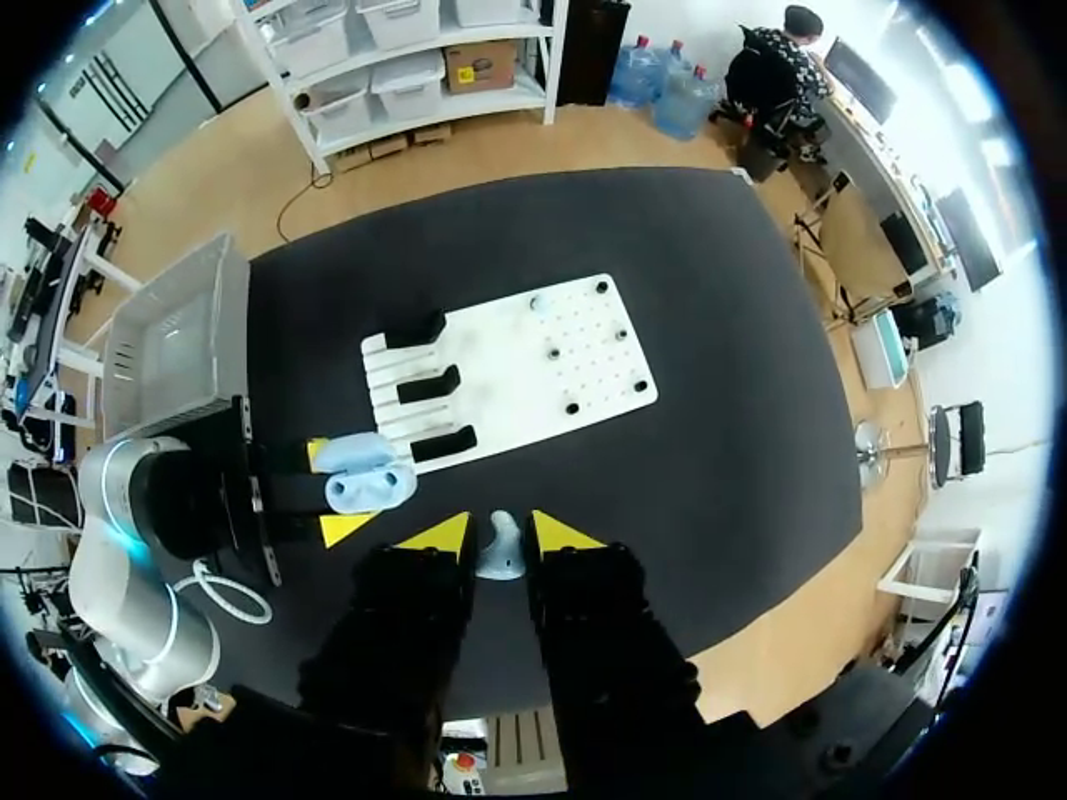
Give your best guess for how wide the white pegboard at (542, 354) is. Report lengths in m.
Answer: 0.157 m
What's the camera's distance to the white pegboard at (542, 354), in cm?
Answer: 36.9 cm
